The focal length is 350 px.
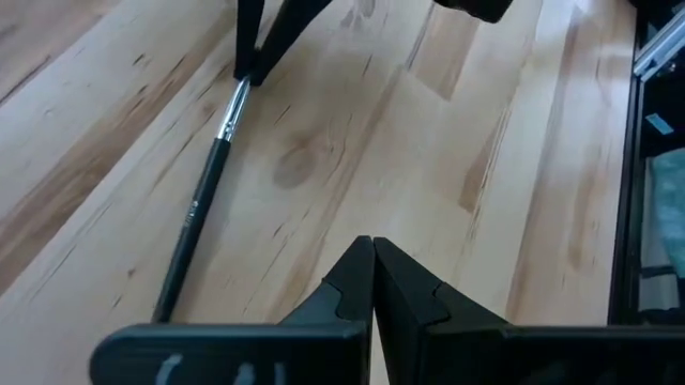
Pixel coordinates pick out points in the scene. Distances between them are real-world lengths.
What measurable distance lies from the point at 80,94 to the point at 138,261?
7.5 centimetres

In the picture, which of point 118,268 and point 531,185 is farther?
point 531,185

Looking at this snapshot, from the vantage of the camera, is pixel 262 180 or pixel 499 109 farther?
pixel 499 109

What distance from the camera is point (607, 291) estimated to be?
0.26 meters

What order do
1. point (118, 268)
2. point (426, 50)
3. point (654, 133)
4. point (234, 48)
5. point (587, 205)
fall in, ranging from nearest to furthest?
point (118, 268) < point (234, 48) < point (426, 50) < point (587, 205) < point (654, 133)

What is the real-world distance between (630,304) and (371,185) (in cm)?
22.9

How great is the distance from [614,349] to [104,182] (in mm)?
167

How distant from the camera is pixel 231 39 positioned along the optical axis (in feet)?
0.59

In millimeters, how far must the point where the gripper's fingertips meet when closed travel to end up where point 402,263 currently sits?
25

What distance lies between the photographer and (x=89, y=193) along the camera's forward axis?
13.8 cm

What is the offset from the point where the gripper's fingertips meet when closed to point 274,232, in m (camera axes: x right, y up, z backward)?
(-0.044, 0.002, -0.056)

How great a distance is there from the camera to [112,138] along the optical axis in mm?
146

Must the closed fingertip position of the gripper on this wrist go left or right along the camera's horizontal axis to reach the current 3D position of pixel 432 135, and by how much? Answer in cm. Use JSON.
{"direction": "right", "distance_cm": 4.6}

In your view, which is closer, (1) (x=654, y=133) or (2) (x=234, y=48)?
(2) (x=234, y=48)

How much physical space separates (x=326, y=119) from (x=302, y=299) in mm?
97

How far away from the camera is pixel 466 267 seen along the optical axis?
8.20 inches

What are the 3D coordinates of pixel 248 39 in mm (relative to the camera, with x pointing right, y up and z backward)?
(-47, 78, -170)

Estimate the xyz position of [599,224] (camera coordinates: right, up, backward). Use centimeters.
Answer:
(20.3, -2.2, -27.4)

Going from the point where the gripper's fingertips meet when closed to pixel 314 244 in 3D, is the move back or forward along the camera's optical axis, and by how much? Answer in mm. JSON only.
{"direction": "forward", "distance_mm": 63}

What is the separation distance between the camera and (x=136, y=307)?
0.446 ft

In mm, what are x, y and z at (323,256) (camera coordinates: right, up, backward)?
(-11, -30, -173)

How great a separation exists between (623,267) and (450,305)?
29.0cm

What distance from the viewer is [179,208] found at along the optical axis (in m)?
0.15

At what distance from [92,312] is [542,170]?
0.930 ft

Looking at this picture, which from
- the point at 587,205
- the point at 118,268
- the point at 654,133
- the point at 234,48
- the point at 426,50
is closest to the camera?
the point at 118,268

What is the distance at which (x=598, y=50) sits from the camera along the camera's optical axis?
340mm

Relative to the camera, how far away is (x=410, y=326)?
6.7cm
